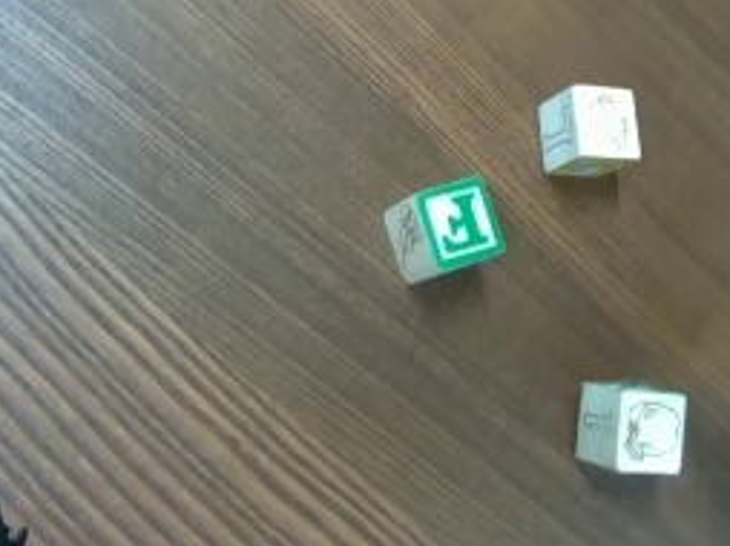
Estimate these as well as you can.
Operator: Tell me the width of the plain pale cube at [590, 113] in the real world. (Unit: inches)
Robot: 1.5in
